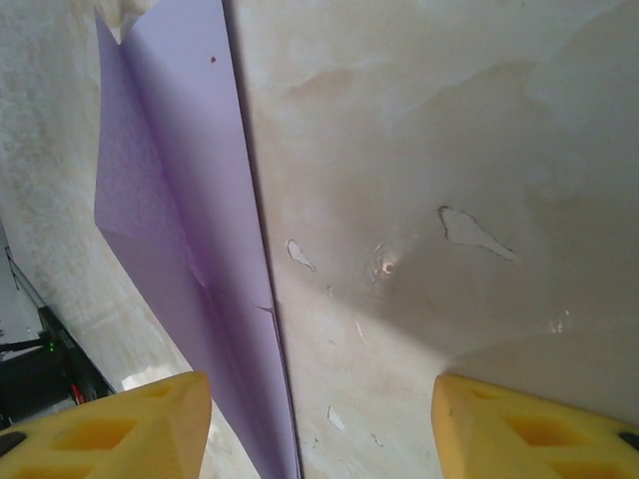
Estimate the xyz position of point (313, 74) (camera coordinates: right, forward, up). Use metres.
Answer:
(-0.002, 0.093, 0.040)

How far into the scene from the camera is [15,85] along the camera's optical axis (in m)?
0.299

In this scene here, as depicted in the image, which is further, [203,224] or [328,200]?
[203,224]

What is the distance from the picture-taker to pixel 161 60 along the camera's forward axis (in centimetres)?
13.8

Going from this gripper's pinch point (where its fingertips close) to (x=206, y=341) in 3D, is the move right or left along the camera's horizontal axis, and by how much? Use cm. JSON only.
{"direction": "left", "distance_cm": 4.4}

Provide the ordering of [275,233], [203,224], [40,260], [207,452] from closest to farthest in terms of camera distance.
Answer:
[275,233], [203,224], [207,452], [40,260]

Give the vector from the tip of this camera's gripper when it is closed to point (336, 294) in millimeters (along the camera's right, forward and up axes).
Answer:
(4, 15, 21)

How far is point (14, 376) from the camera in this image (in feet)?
1.225

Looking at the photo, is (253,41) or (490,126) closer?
(490,126)

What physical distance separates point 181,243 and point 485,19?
0.128 metres

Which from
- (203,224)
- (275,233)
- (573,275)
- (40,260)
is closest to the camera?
(573,275)

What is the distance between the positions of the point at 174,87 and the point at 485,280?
120 mm

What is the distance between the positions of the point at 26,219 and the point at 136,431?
1.511 feet

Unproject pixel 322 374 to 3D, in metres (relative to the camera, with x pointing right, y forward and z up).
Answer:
(0.001, 0.122, -0.041)

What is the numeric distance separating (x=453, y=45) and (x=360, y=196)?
0.037 meters

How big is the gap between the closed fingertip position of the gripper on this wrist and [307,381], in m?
0.037

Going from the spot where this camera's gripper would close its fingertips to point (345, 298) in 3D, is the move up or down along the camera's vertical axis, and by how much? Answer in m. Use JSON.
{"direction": "up", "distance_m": 0.021}

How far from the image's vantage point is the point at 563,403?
73mm

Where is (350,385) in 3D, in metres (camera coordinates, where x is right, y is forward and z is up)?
(0.009, 0.114, -0.041)

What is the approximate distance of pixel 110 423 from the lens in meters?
0.071

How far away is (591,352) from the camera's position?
0.218 ft

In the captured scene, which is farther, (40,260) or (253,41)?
(40,260)

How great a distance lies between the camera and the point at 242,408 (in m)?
0.155

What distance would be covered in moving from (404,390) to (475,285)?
0.037 meters

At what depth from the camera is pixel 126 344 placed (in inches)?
10.65

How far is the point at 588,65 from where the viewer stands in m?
0.057

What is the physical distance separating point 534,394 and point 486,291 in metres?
0.022
